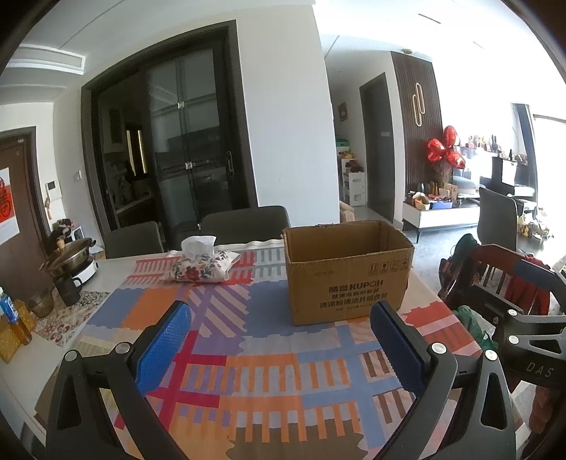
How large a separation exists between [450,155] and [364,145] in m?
1.644

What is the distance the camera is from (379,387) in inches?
9.70

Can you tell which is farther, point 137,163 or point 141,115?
point 137,163

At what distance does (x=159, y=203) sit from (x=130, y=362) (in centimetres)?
183.7

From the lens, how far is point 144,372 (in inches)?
2.37

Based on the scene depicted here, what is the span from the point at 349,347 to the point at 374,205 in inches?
134.63

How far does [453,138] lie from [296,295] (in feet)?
9.501

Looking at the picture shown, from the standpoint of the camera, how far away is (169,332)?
8.6cm

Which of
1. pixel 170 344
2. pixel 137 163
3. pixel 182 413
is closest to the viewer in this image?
pixel 170 344

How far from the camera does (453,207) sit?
6.408ft

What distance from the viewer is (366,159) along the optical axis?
3224 mm

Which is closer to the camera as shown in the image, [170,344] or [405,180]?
[170,344]

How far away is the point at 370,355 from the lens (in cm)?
30.6

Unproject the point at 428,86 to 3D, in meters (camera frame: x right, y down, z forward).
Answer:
(1.802, -1.873, 1.666)

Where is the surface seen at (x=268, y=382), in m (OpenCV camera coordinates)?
(-0.019, 0.222, 0.290)

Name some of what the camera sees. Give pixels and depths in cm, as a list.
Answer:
- bench (117, 265): 75.2 cm
- striped multicolour cloth (262, 375): 30.2 cm

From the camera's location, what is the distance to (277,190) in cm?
149.7

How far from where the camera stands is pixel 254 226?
0.856 metres
